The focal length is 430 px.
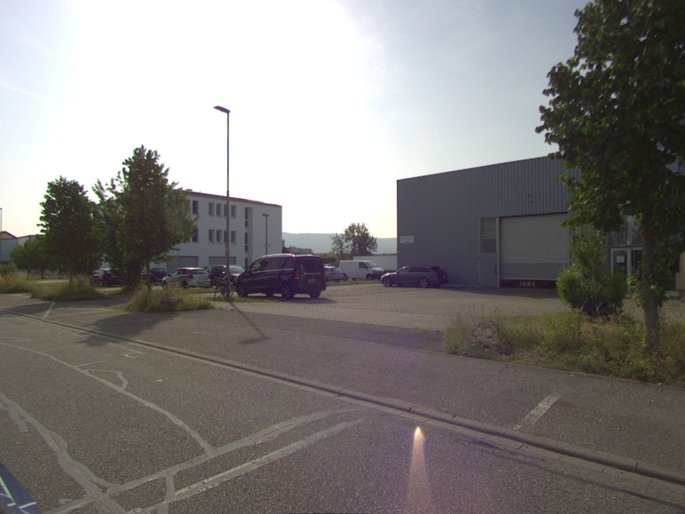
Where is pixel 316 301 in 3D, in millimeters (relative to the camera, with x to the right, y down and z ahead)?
(-1086, 1821, 18051)

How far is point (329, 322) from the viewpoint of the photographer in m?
10.9

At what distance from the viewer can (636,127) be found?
5663 mm

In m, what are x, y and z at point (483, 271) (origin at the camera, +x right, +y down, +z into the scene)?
(9.25, 0.90, 28.26)

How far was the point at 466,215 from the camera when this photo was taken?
95.8ft

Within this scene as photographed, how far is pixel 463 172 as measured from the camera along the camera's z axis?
29283mm

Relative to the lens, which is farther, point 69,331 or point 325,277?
point 325,277

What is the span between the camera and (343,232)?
74.3 meters

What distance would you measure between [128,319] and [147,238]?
3.63m

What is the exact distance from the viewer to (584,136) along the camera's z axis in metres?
6.16

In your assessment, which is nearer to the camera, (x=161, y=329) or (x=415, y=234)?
(x=161, y=329)

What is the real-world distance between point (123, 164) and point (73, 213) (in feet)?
28.2

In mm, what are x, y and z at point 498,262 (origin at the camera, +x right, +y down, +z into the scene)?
(10000, 367, 27670)

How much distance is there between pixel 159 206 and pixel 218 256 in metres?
35.4

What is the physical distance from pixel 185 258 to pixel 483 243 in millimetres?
32359

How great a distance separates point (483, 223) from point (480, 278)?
11.7 feet

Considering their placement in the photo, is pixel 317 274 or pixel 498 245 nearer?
pixel 317 274

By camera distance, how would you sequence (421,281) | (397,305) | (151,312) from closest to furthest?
(151,312) < (397,305) < (421,281)

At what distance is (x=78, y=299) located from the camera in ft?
66.1

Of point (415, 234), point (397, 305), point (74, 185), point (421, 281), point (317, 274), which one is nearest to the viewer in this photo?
point (397, 305)

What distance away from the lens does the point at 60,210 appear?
21.1 meters

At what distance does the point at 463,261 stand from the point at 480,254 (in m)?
1.29

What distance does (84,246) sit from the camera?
21.6 meters
